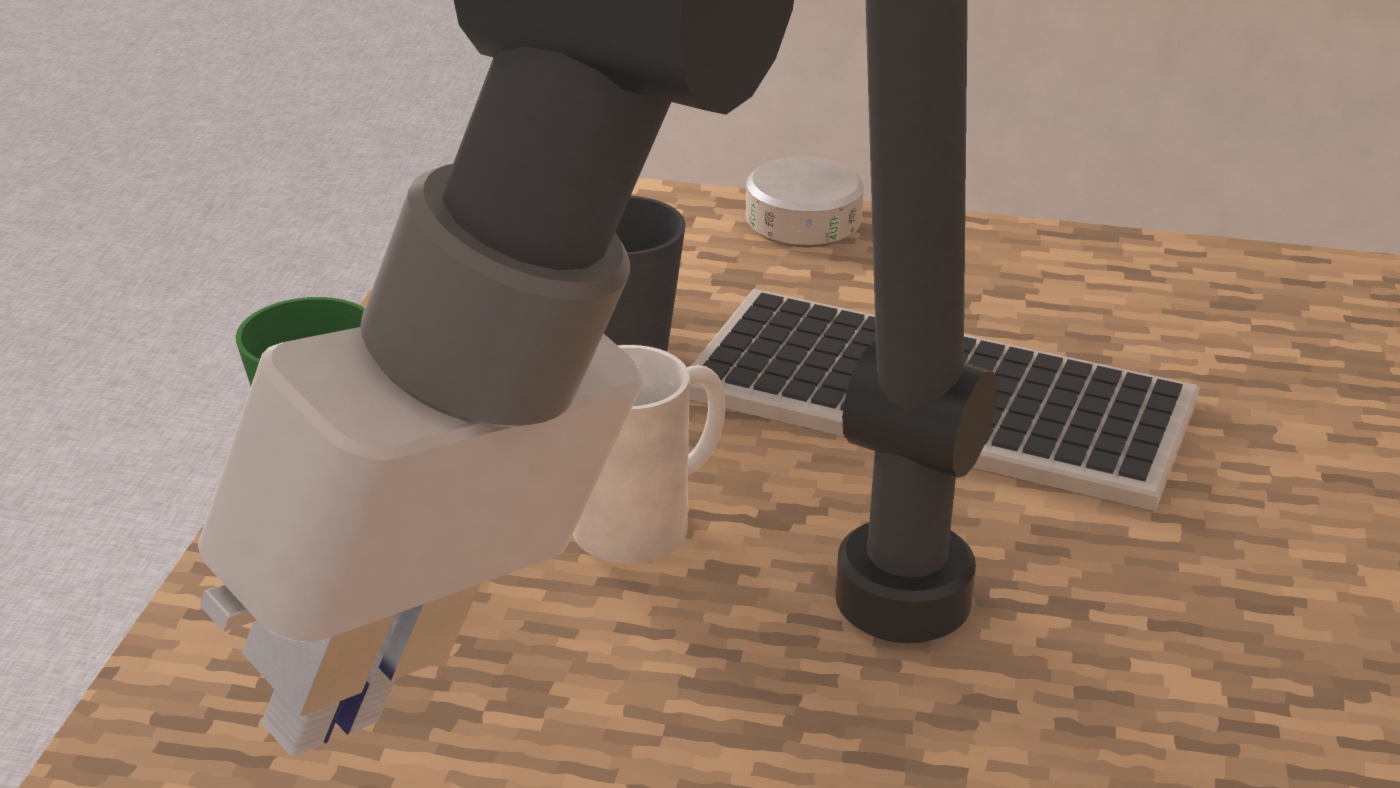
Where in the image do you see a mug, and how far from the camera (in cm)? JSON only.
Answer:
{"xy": [651, 464], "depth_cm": 102.4}

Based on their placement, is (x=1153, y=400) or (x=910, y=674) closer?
(x=910, y=674)

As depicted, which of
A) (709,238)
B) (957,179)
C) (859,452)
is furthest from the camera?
(709,238)

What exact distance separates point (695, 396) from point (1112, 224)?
2.095ft

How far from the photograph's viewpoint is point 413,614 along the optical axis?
0.533 m

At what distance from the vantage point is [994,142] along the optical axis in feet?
5.487

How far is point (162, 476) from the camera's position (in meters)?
2.418

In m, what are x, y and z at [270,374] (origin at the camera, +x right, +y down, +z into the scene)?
(-0.103, -0.005, 0.458)

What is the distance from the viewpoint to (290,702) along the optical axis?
0.520 m

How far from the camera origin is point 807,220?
53.35 inches

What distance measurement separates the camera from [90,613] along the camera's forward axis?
86.14 inches

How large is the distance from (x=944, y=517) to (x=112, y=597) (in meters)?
1.483

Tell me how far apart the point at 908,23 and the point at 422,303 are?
0.387 metres

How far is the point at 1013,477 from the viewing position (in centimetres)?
112.9

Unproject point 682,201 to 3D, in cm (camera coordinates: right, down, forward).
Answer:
(-1.3, -14.4, 143.0)

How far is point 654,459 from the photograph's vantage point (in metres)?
1.024

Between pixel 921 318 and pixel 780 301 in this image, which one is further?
pixel 780 301

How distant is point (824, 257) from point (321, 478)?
3.056 feet
